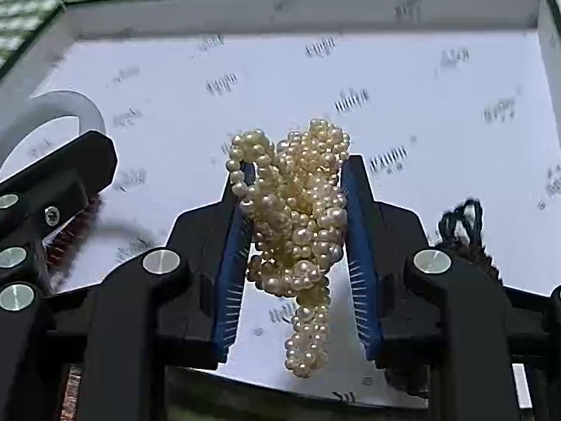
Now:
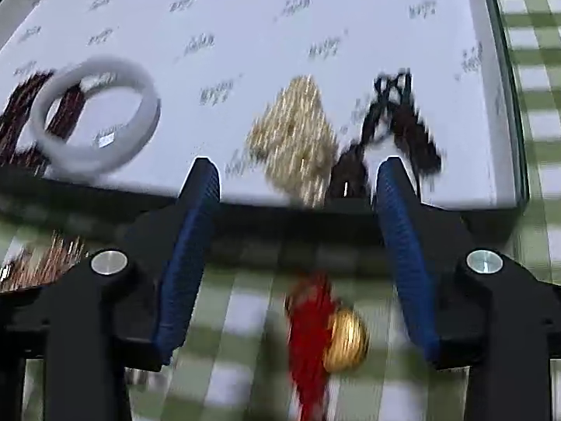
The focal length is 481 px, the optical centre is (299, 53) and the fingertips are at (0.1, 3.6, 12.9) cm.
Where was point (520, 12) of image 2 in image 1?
out of view
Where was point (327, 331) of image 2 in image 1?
out of view
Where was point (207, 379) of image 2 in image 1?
out of view
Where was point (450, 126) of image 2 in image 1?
[531, 270]
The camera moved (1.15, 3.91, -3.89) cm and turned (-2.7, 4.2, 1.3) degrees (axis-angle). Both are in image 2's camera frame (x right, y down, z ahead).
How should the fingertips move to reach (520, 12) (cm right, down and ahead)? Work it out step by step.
In image 1: out of view, so can't triangulate
Depth ≈ 24.4 cm
Right of the camera ≈ 12.2 cm
Down from the camera ≈ -2.3 cm
Offset = (right, down, depth) − fingertips = (12.2, -2.3, 24.4) − (0.1, 3.6, 12.9) = (12.1, -5.9, 11.5) cm
Would the fingertips close on that exact spot? no
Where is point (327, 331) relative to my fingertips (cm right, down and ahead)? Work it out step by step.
In image 1: out of view, so can't triangulate
Depth ≈ 13.5 cm
Right of the camera ≈ 0.9 cm
Down from the camera ≈ 8.9 cm
Offset = (right, down, depth) − fingertips = (0.9, 8.9, 13.5) − (0.1, 3.6, 12.9) = (0.8, 5.3, 0.6) cm
Would the fingertips close on that exact spot? no
